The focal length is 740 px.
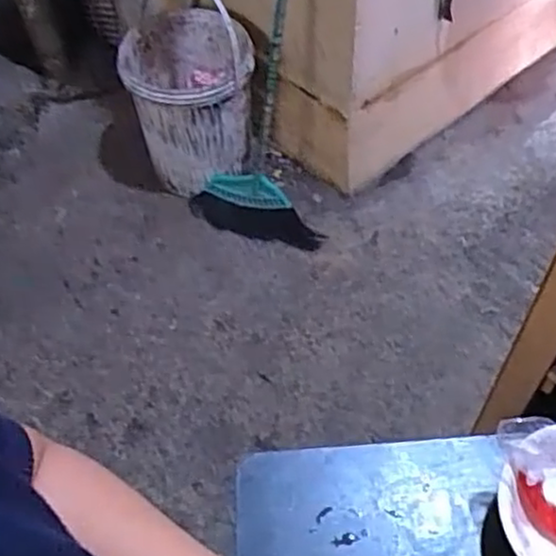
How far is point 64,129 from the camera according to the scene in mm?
1862

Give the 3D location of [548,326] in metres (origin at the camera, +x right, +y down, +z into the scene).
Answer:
(0.276, 0.049, 0.736)

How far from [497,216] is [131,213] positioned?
85.6 cm

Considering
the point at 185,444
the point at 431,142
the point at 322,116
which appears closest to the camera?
the point at 185,444

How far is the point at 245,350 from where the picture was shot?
1.572 m

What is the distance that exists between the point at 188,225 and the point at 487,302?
2.298 feet

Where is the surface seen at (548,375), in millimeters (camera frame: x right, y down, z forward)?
(301, 108, 802)

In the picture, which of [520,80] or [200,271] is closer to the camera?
[200,271]

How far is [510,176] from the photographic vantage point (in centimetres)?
179.1

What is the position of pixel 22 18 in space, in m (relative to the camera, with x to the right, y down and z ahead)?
(-0.640, -0.652, 1.888)

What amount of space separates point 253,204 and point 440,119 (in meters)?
0.552

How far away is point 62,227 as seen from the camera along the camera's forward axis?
5.734 feet

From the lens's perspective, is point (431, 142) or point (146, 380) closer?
point (146, 380)

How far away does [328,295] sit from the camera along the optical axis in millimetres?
1623

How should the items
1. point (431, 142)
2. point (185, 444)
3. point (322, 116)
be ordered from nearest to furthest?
point (185, 444) < point (322, 116) < point (431, 142)

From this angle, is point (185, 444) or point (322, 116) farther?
point (322, 116)

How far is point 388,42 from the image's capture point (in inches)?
59.89

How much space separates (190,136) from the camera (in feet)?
5.284

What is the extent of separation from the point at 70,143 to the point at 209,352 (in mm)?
672

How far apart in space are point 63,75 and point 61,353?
2.662 feet

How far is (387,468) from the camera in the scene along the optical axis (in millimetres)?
714

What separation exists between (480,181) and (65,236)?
0.996 m

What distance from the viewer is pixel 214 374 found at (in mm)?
1539
